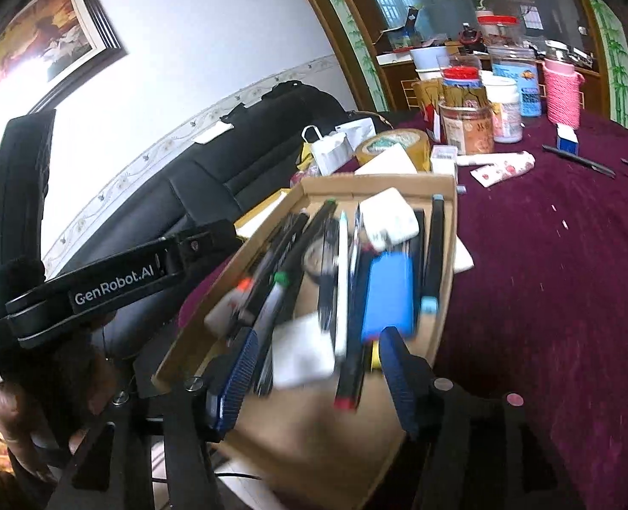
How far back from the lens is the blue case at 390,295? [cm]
17.3 centimeters
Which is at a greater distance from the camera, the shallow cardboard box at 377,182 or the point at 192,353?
the shallow cardboard box at 377,182
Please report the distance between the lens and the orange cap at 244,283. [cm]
26.0 centimeters
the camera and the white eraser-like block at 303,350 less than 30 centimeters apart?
yes
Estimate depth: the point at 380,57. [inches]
43.9 inches
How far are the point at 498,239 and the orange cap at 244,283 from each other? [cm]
25.9 centimeters
